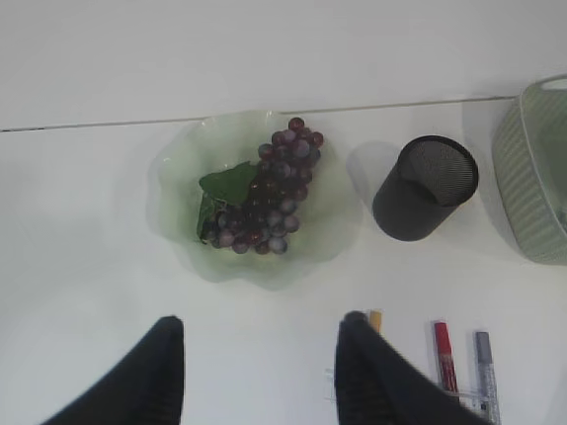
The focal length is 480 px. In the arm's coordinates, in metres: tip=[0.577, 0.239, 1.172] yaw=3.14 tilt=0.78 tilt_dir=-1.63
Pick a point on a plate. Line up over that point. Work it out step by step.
Plate: pixel (173, 187)
Spot straight below the gripper: (231, 411)
Offset right in the picture ~ -0.071 m
Offset up in the picture ~ 0.231 m
Picture right, in the arm's axes = (cos(yaw), sin(yaw)) = (cos(3.14), sin(3.14)) = (-1.000, 0.002)
Picture up, in the arm's axes = (-sin(yaw), cos(yaw)) = (-0.002, -1.000)
Move = offset right * picture right + offset up * picture up = -0.071 * (-1.000, 0.002) + 0.231 * (-0.002, -1.000) = (0.071, -0.231) m
Goal = tip + move = (0.577, 0.239) + (0.071, -0.231) = (0.648, 0.008) m
Length of the move = sqrt(0.071**2 + (-0.231)**2) = 0.242 m
Lined up before moving (within 0.02 m)? 0.242 >= 0.02, so no
